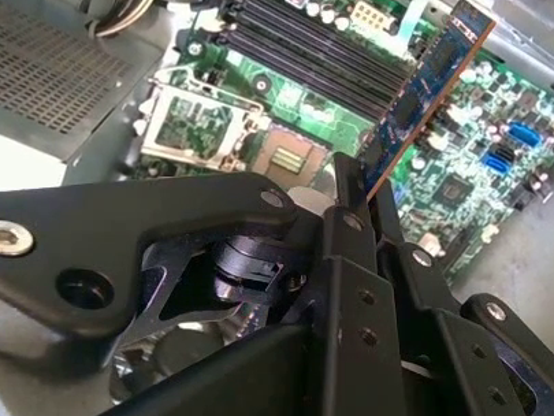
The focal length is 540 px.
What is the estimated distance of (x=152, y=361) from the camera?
0.306 m

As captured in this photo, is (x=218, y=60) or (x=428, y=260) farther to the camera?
(x=218, y=60)

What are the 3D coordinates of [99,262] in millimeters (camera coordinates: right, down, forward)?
(-24, 8, 78)

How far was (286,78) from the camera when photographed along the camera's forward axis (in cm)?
32.8

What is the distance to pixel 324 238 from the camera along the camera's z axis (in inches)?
4.49

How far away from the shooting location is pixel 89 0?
321 millimetres

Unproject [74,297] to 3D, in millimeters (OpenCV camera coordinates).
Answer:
(-26, 12, 74)

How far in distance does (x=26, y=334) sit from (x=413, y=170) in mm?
314

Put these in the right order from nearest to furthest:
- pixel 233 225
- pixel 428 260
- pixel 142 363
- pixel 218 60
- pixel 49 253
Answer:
pixel 49 253 < pixel 233 225 < pixel 428 260 < pixel 142 363 < pixel 218 60

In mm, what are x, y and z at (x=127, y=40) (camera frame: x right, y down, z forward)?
(-86, -97, 323)

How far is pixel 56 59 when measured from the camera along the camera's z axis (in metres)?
0.266

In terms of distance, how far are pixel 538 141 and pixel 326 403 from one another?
31.6cm

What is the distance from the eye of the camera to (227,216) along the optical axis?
0.335 ft

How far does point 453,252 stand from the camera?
0.382 meters

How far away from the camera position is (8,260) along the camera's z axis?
0.071m

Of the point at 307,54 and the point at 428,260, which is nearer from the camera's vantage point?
the point at 428,260

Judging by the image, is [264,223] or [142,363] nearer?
[264,223]

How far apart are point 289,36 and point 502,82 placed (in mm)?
132

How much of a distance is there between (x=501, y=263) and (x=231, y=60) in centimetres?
22.4

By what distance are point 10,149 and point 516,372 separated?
183 millimetres

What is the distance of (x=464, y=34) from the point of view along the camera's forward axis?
0.400 ft

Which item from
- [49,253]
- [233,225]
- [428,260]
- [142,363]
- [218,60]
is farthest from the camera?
[218,60]

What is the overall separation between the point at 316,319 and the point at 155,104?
253 mm
